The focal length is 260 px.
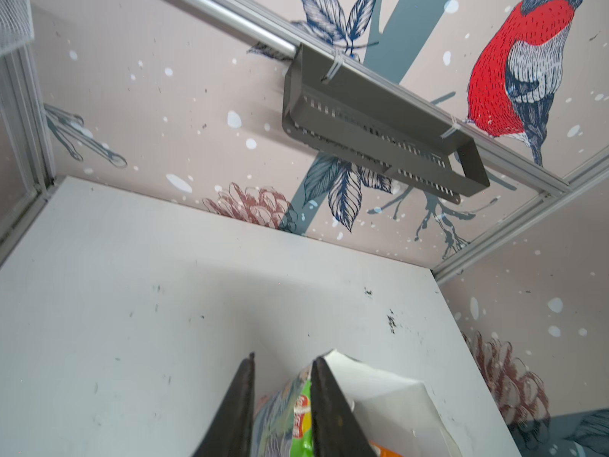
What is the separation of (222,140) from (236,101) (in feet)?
0.280

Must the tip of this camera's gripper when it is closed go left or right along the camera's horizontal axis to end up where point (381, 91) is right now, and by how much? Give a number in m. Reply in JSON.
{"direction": "right", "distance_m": 0.141}

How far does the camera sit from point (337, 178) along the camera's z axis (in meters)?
0.659

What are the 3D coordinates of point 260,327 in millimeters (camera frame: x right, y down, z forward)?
(-92, 192, 530)

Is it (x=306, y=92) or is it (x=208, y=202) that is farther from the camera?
(x=208, y=202)

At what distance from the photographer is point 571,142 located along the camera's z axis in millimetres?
667

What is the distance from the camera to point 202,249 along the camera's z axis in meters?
0.567

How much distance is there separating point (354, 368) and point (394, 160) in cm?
29.5

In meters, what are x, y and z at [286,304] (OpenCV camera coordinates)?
(-0.043, 0.163, 0.593)

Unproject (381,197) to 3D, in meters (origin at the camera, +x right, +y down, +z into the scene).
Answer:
(0.210, -0.081, 0.729)

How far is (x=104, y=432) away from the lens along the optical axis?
329mm

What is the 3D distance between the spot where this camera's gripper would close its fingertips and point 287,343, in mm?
476

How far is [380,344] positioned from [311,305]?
0.196m

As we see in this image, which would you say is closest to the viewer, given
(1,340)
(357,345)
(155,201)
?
(1,340)

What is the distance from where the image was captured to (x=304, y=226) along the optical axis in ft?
2.493

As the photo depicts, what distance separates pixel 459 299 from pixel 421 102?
707mm

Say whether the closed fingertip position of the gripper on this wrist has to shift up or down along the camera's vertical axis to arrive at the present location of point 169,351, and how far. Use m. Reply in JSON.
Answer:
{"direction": "down", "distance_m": 0.147}

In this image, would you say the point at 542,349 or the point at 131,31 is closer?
the point at 131,31

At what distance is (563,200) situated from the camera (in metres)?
0.747

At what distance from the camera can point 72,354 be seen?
1.164ft

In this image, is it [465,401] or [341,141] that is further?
[465,401]

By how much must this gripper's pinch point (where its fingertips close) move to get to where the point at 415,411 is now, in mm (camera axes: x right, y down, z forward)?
(136, 150, 218)

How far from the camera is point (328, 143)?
1.291 ft

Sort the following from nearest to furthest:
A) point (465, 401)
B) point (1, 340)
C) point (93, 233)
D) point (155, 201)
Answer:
point (1, 340)
point (93, 233)
point (155, 201)
point (465, 401)

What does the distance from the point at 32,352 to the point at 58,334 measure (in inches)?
1.27

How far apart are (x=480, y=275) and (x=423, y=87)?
0.646 m

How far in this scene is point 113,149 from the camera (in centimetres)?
50.2
